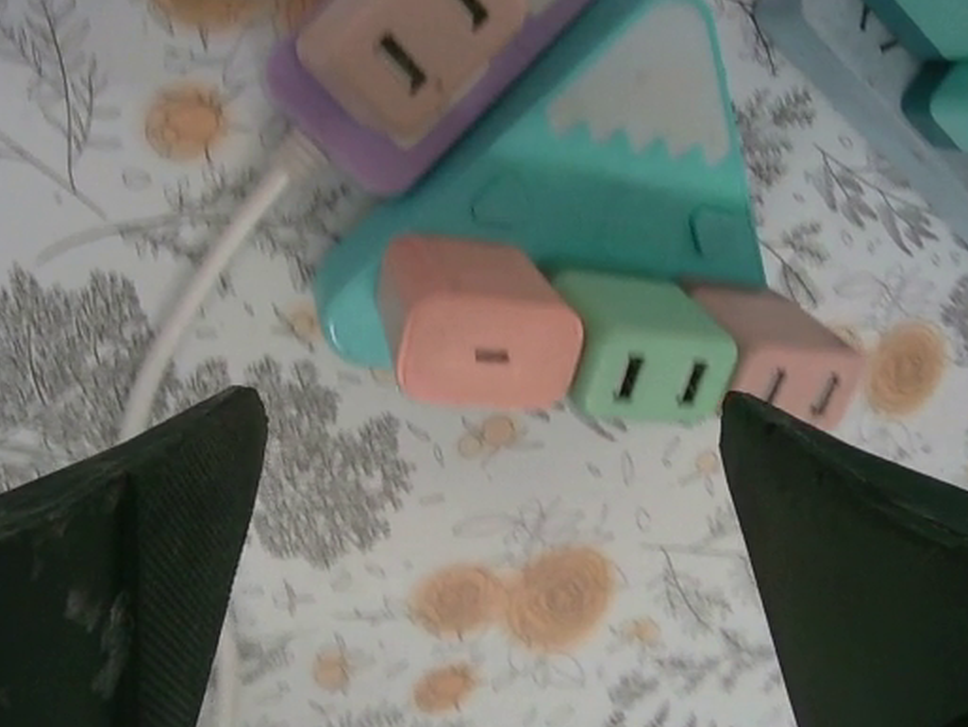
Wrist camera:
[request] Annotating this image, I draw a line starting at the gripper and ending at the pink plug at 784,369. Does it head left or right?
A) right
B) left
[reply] A
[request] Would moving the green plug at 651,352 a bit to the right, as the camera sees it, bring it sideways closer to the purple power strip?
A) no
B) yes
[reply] A
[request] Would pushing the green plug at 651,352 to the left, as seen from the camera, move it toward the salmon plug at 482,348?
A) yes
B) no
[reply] A
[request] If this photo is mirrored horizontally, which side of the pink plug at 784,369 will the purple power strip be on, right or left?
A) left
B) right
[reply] B
